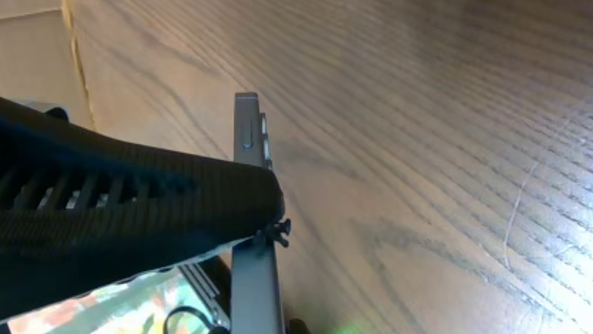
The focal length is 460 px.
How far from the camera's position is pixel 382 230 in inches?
9.55

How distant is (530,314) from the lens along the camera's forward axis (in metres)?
0.187

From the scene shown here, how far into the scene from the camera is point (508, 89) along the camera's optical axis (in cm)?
16.7

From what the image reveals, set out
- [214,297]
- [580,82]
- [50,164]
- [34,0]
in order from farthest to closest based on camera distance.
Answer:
[34,0], [214,297], [580,82], [50,164]

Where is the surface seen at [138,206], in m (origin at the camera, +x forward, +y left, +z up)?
(0.070, 0.025, -0.006)

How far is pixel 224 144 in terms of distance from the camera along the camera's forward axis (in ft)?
1.194

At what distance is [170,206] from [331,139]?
0.608 ft

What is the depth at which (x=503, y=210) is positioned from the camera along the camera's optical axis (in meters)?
0.183

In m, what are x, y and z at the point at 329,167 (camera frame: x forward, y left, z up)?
(0.262, -0.018, -0.001)

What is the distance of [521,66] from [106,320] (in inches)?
42.62

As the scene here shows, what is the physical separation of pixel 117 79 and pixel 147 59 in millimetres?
128

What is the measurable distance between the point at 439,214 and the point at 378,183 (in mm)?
36

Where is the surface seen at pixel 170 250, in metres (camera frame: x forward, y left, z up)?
(0.070, 0.020, -0.013)

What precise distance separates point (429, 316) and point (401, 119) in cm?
10.0

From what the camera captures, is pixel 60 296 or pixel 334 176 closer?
pixel 60 296

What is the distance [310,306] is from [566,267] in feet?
0.636

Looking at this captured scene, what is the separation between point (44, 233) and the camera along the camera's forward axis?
6.0 centimetres

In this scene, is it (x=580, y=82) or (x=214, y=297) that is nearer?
(x=580, y=82)

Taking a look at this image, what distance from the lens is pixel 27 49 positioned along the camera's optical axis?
2.078ft

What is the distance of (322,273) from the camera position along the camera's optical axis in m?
0.304

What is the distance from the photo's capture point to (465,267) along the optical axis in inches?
8.13

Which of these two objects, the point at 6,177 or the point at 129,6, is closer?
the point at 6,177

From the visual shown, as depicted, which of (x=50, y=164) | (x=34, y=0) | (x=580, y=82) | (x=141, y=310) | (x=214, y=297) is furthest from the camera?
(x=141, y=310)
